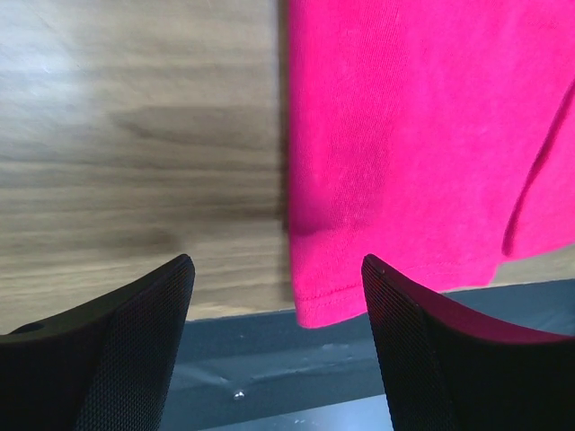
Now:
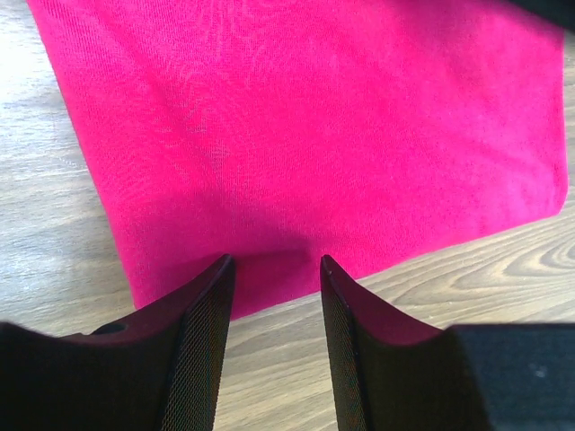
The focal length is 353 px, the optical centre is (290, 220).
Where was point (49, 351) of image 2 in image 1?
on the gripper
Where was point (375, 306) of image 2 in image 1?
on the gripper
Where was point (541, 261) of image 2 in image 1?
out of view
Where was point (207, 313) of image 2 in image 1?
on the gripper
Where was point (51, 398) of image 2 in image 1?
on the gripper
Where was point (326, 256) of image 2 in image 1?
on the gripper
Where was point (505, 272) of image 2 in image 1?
out of view
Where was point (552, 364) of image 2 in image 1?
on the gripper
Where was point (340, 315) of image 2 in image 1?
on the gripper
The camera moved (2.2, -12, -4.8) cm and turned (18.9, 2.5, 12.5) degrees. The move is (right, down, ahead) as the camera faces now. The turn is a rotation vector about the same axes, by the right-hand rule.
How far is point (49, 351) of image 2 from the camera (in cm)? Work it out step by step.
Same point in image 1: it moves with the camera, so can't triangulate
Depth ≈ 3.9 cm
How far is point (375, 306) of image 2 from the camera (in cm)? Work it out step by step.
Same point in image 1: it moves with the camera, so can't triangulate
Depth ≈ 8.9 cm
